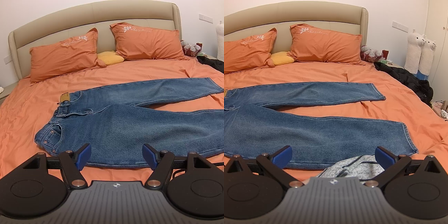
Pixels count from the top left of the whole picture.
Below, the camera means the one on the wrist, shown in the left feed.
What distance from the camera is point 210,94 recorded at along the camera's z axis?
518 mm

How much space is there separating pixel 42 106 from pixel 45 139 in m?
0.312

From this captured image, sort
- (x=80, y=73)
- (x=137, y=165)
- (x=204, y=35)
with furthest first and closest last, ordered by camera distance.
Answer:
(x=204, y=35), (x=80, y=73), (x=137, y=165)

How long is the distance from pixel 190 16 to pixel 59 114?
5.934 feet

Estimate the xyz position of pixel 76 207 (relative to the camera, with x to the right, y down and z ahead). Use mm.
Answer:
(-16, 41, 42)

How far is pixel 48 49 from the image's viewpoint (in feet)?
3.033

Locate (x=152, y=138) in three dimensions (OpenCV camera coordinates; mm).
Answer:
(122, 81, 370)

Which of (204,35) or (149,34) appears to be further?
(204,35)

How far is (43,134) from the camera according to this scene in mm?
394

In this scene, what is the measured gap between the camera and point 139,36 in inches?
37.80

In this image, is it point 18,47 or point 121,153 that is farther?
point 18,47

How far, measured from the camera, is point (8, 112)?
0.629m

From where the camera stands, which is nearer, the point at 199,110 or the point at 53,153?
the point at 53,153

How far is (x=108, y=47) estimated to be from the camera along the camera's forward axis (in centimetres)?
111.8

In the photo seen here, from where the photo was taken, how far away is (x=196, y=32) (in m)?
1.169

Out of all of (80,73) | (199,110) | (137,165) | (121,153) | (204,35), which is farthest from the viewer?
(204,35)

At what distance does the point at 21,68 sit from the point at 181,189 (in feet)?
5.185

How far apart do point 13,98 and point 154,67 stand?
43.33 inches

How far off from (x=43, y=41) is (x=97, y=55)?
1.969ft

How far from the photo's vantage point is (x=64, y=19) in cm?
93.8

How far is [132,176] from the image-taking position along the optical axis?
0.972 feet

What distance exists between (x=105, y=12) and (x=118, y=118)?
1.127m

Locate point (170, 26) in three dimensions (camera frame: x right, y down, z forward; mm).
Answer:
(639, -963, 1083)
